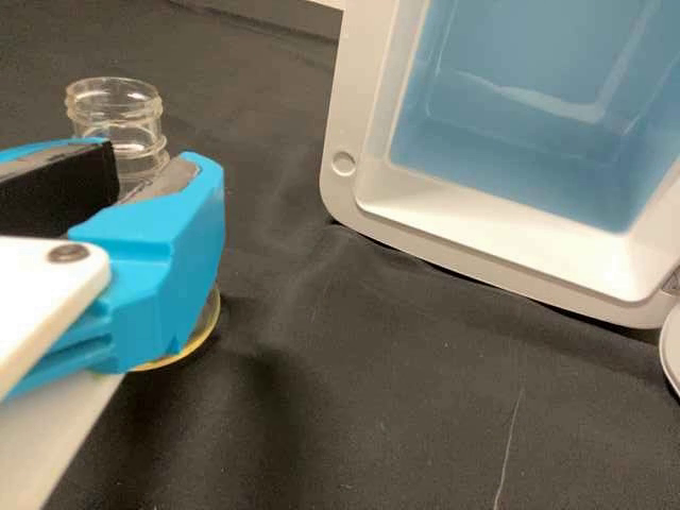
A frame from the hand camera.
<question>Which of these is closer to the viewer: pixel (590,322) or pixel (139,491)?</question>
<answer>pixel (139,491)</answer>
<question>quick q: pixel (411,375) under 200 mm from the cam? (yes/no)</question>
<answer>no</answer>
<question>how far away is pixel (287,128) from the camera in this shot
(Unit: mm)</question>
<answer>486</answer>
<question>Estimate the camera's range to pixel (218,121). (Unit: mm)</question>
<answer>475</answer>
<question>When you look at this photo, can you tell me which of the two, pixel (513,406) or pixel (626,248), is positioned farther away from the camera that took it?</question>
<answer>pixel (626,248)</answer>
